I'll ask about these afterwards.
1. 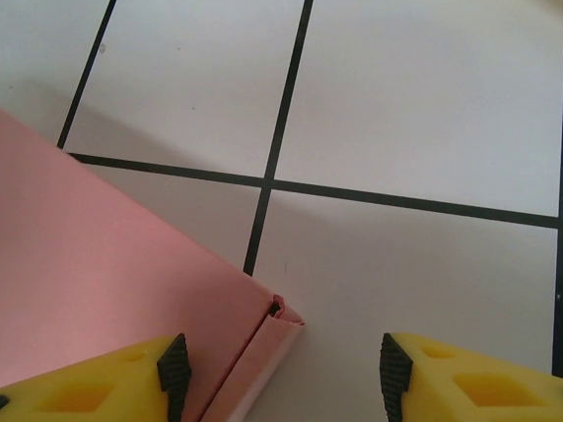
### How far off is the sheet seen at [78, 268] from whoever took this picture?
0.122 m

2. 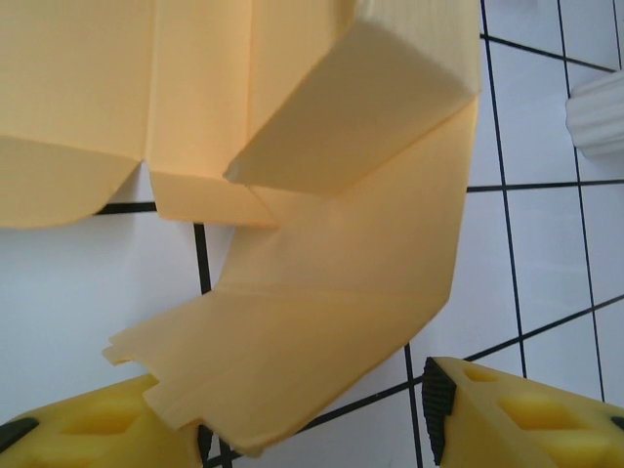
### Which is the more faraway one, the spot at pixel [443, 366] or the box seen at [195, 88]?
the box seen at [195, 88]

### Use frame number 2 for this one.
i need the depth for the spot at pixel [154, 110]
0.142 m

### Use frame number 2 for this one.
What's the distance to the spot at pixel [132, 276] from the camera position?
0.136 m

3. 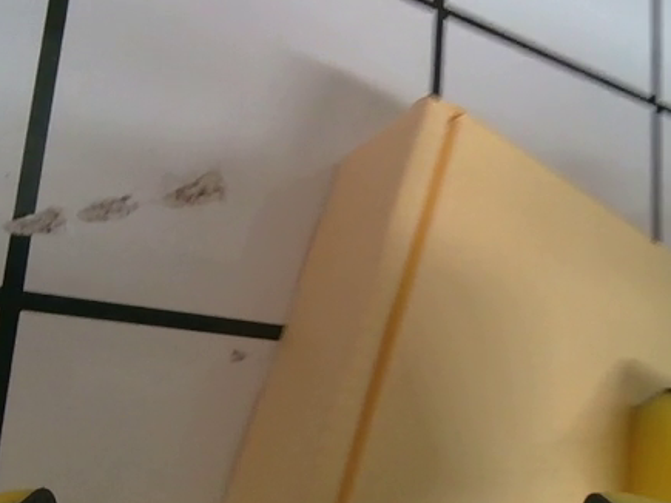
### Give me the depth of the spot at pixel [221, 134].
0.144 m

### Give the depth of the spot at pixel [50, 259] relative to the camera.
0.121 m

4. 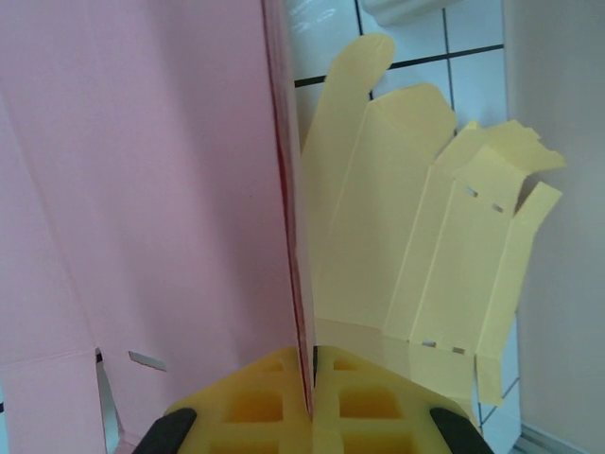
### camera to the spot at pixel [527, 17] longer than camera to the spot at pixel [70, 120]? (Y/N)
Y

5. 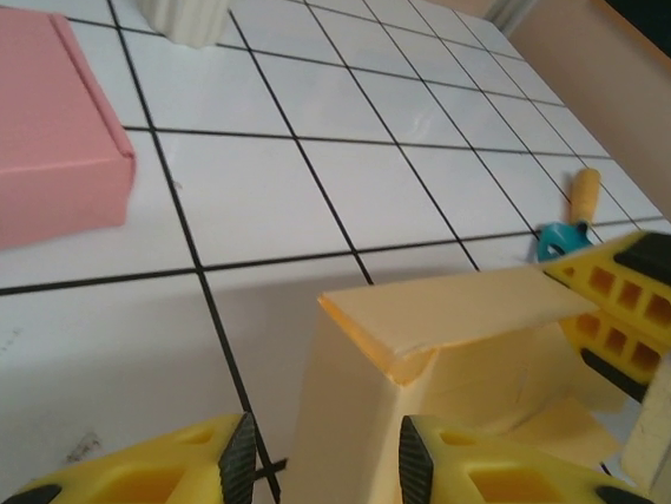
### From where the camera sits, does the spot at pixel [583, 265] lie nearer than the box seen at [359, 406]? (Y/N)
N

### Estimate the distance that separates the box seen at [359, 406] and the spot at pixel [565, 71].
0.760 m

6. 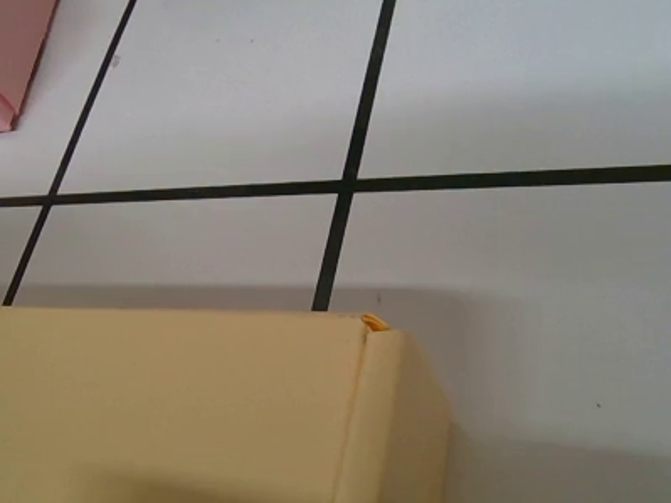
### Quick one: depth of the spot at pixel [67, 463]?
0.101 m

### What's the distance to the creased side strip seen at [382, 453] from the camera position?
0.088 m

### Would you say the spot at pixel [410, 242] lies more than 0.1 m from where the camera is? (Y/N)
Y

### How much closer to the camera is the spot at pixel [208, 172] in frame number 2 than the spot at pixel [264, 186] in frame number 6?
0.024 m

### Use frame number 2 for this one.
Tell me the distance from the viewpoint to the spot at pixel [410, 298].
0.078 m

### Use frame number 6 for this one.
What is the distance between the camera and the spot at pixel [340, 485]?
0.085 m

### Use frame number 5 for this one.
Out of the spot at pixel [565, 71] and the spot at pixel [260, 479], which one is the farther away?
the spot at pixel [565, 71]

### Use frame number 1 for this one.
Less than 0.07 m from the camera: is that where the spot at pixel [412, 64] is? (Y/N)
N

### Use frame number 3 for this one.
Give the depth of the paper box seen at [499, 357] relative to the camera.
0.122 m

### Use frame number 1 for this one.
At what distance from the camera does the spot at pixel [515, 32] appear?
0.145 m

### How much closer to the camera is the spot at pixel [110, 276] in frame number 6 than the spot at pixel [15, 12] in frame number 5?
0.041 m

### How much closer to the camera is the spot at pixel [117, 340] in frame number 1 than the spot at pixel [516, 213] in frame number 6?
0.031 m

